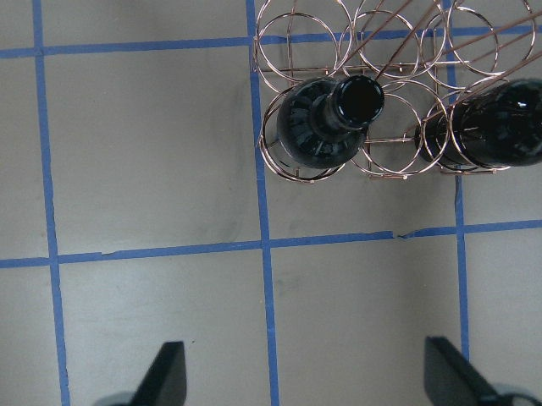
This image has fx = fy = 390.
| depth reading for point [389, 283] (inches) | 18.7 |
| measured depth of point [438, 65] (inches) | 18.4 |
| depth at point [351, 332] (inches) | 18.7 |
